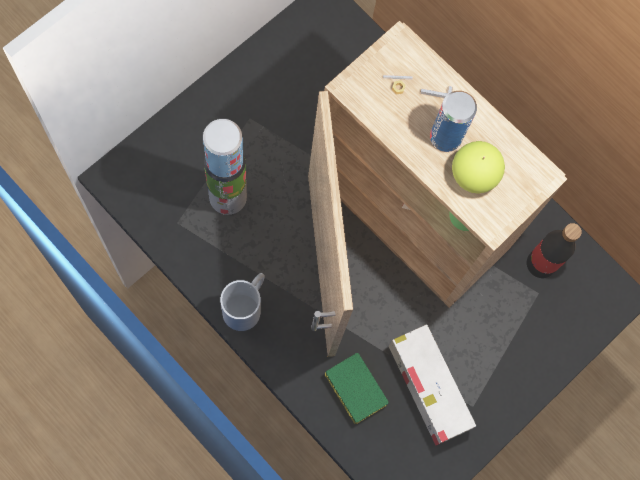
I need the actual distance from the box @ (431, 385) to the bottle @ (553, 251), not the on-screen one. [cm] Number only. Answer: 33
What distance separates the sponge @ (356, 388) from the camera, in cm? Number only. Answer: 209
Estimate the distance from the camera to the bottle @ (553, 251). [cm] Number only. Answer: 205
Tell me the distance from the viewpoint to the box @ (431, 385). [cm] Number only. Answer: 206
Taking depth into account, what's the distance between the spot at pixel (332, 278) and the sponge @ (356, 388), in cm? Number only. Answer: 31
